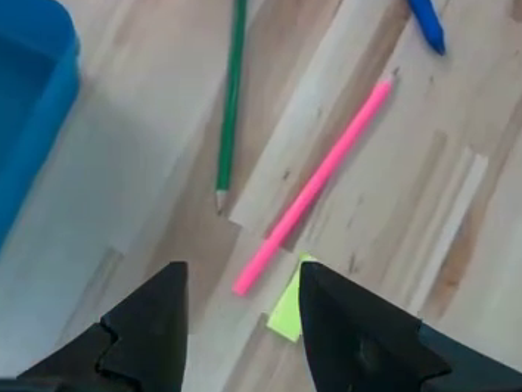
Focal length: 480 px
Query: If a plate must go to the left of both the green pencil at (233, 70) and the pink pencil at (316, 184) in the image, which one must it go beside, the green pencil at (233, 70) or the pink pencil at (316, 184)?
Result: the green pencil
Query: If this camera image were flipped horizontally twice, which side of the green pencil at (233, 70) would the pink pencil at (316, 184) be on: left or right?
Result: right
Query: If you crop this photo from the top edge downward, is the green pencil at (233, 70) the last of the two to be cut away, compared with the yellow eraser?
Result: no
